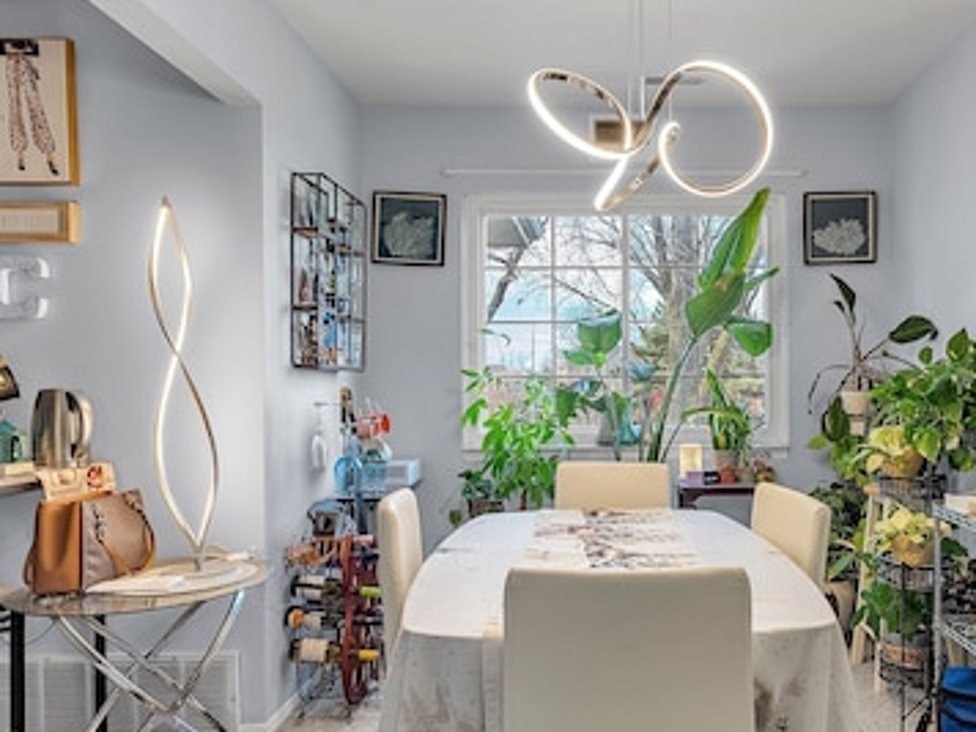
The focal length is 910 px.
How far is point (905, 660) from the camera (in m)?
3.240
